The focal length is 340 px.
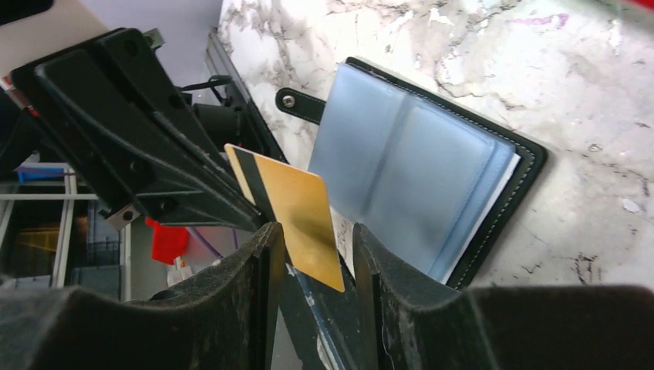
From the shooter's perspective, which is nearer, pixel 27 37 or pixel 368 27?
pixel 27 37

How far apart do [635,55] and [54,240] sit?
2.813 m

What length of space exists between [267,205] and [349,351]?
0.518ft

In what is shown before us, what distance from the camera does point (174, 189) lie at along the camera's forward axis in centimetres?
18.4

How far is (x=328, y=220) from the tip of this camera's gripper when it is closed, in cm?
1.1

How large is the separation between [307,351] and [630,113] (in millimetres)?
289

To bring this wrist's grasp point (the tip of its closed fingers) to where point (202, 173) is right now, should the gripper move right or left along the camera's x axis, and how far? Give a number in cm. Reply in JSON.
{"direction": "left", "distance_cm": 5.9}

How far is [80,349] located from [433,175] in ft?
0.543

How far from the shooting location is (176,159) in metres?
0.168

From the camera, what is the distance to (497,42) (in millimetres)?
156

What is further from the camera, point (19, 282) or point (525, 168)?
point (19, 282)

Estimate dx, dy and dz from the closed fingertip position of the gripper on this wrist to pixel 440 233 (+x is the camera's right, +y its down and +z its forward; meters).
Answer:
(0.063, 0.005, 0.022)

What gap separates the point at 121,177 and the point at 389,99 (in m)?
0.160

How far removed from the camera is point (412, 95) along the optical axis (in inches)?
7.55

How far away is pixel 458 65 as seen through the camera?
174 millimetres

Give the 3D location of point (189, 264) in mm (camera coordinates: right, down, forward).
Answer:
(-336, 187, 801)

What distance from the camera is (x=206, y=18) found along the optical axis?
61.2cm

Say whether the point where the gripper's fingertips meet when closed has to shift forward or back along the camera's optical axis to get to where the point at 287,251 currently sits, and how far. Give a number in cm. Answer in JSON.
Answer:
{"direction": "forward", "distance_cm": 3.6}

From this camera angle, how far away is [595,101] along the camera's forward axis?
0.123m

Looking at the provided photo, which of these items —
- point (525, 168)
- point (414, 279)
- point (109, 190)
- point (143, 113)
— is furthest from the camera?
point (109, 190)

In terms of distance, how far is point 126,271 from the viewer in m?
2.030

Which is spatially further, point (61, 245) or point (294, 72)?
point (61, 245)

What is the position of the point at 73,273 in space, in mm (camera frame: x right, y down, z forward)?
(-1524, 515, 1972)

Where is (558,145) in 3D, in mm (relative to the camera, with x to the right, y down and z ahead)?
(93, -17, 134)

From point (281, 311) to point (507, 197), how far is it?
27.5 centimetres

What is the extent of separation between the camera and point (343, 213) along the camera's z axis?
0.242m

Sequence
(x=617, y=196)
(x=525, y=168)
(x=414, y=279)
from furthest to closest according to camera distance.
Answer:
(x=525, y=168)
(x=617, y=196)
(x=414, y=279)
